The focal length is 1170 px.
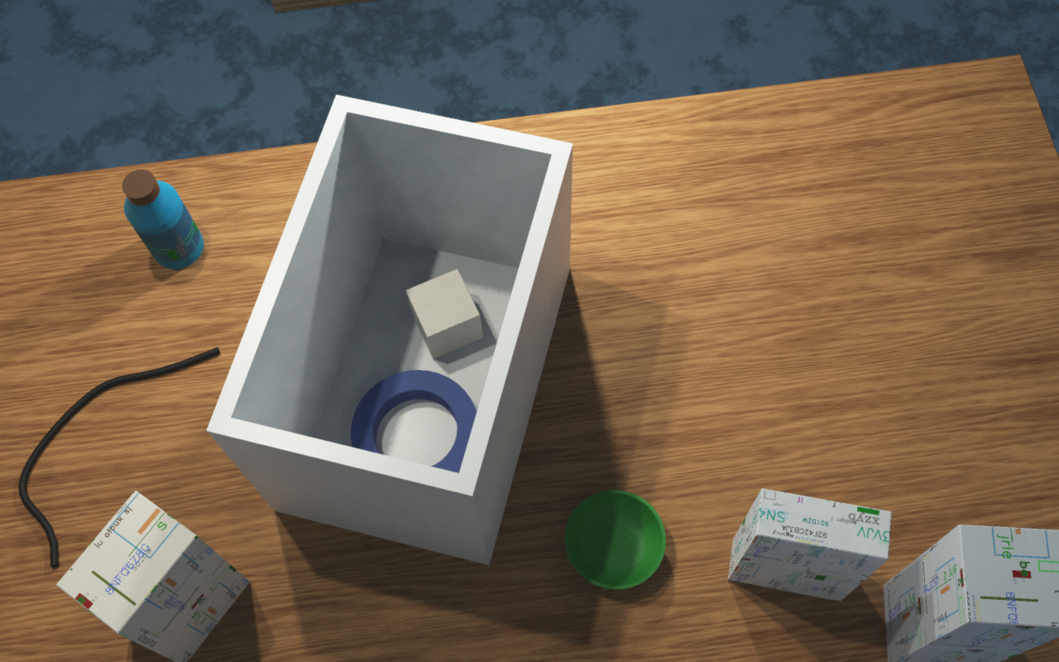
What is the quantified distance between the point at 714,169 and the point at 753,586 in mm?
420

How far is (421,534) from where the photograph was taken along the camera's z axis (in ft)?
3.204

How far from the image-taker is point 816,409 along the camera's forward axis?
1073 millimetres

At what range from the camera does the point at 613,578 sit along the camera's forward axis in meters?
1.006

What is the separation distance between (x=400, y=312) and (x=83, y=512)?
1.110 ft

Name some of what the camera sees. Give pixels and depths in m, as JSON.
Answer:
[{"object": "block", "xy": [445, 314], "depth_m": 1.060}, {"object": "bottle", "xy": [161, 220], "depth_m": 1.070}]

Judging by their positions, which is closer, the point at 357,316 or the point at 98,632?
the point at 98,632

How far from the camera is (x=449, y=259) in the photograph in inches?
44.92

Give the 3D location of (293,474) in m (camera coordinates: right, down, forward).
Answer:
(-0.182, 0.111, 0.900)

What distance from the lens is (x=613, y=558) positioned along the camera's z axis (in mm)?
1017

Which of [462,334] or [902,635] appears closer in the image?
[902,635]

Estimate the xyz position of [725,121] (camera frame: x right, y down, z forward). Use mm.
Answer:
(201, -216, 1202)

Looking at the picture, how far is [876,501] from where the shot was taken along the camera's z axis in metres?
1.037

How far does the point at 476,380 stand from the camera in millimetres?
1089

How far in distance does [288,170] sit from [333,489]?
41.1cm

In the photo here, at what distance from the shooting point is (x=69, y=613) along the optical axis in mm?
1013

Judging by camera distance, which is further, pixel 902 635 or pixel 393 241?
pixel 393 241

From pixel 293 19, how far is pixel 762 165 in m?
1.337
